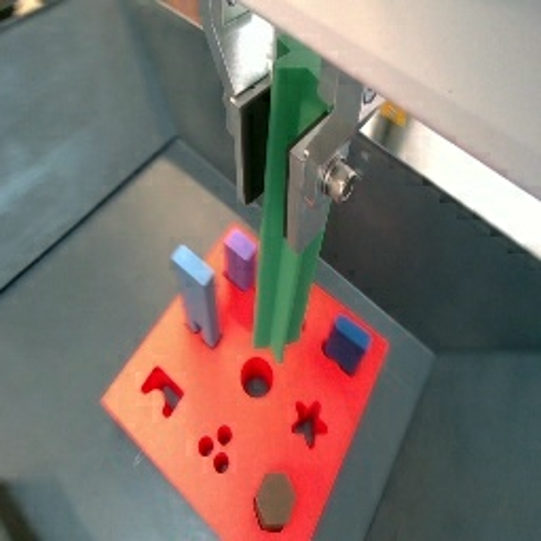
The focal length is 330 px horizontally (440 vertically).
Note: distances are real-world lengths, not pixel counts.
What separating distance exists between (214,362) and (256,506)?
0.125m

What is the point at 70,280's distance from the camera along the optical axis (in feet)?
1.500

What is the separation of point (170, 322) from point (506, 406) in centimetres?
36.7

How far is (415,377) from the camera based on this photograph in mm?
425

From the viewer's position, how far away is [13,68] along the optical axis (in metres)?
0.447

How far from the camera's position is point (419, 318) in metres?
0.434

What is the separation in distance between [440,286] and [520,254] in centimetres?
8.5

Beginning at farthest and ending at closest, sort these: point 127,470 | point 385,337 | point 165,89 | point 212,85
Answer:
point 165,89 > point 212,85 > point 385,337 > point 127,470

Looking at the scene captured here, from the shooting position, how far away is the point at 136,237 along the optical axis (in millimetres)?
493

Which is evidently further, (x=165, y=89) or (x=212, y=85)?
(x=165, y=89)

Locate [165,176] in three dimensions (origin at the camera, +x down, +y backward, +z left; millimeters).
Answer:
(-118, -549, 164)

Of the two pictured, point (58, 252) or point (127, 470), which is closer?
point (127, 470)

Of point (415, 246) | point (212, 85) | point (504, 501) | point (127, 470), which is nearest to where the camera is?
point (504, 501)

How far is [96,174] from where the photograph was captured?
51.0 cm

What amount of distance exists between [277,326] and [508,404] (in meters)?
0.278

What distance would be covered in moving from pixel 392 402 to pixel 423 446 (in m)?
0.053

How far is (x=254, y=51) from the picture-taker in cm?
13.2

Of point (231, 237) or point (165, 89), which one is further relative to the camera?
point (165, 89)

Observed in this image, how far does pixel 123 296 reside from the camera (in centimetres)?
45.1

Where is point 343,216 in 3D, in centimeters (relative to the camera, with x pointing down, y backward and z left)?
(-5.4, -44.0, -10.5)

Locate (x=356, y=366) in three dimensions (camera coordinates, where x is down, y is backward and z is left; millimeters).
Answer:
(77, -352, -98)

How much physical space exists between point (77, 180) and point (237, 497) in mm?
412

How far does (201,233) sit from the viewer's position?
50.4cm
